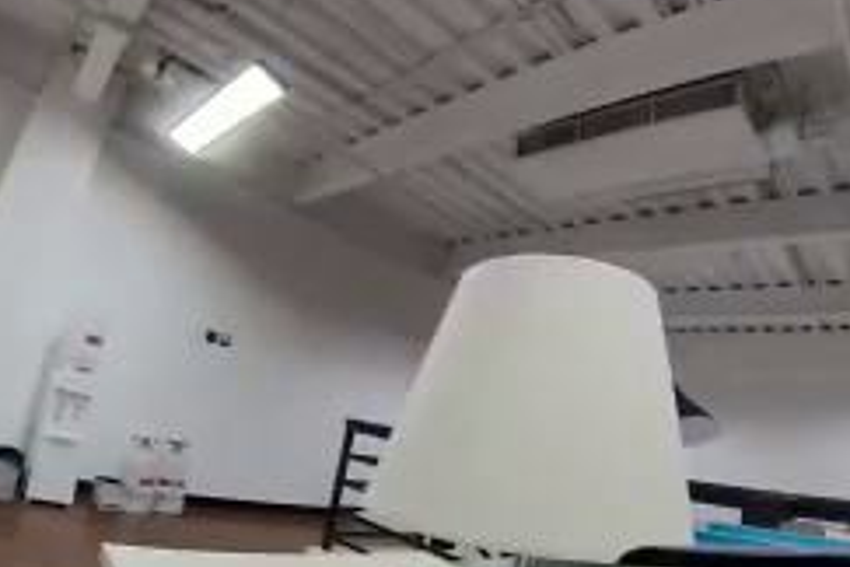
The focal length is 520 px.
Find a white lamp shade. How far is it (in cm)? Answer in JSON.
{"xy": [533, 439], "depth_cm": 25.2}
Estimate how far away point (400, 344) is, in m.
5.004
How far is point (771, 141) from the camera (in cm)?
230.8
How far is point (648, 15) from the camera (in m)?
2.099
